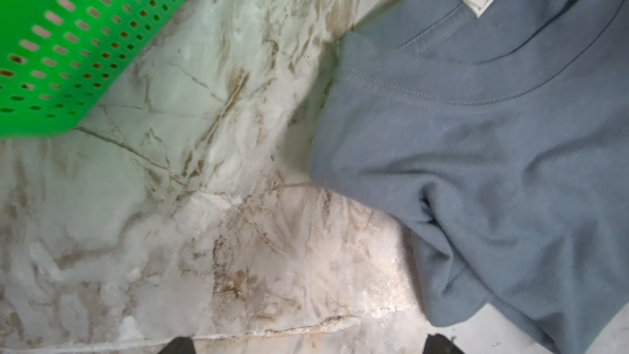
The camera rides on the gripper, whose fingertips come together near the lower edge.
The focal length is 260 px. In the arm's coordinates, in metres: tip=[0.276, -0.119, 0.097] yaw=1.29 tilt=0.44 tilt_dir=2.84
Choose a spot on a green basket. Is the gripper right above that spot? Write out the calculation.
Green basket: at (28, 43)
Where the gripper would land: (311, 274)
Gap right in the image ≈ -0.114 m
Gap up in the image ≈ 0.111 m
Image right, in the arm's axes = (cos(yaw), sin(yaw)) = (cos(1.29), sin(1.29)) = (0.277, 0.961)
Image up, in the arm's axes = (-sin(yaw), cos(yaw)) = (-0.961, 0.277)
Move = gap right × image right + gap up × image up = -0.114 × (0.277, 0.961) + 0.111 × (-0.961, 0.277) = (-0.138, -0.079) m
New position = tip + move = (0.276, -0.119) + (-0.138, -0.079) = (0.138, -0.198) m
Distance to move = √((-0.138)² + (-0.079)²) = 0.159 m
Lined up (within 0.02 m)? 0.159 ≥ 0.02, so no
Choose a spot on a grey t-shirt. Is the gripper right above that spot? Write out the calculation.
Grey t-shirt: at (506, 143)
Where the gripper would land: (311, 274)
Gap right in the image ≈ 0.122 m
Gap up in the image ≈ 0.082 m
Image right, in the arm's axes = (cos(yaw), sin(yaw)) = (cos(1.29), sin(1.29)) = (0.277, 0.961)
Image up, in the arm's axes = (-sin(yaw), cos(yaw)) = (-0.961, 0.277)
Move = gap right × image right + gap up × image up = 0.122 × (0.277, 0.961) + 0.082 × (-0.961, 0.277) = (-0.045, 0.140) m
New position = tip + move = (0.276, -0.119) + (-0.045, 0.140) = (0.231, 0.021) m
Distance to move = √((-0.045)² + 0.140²) = 0.147 m
Lined up (within 0.02 m)? 0.147 ≥ 0.02, so no
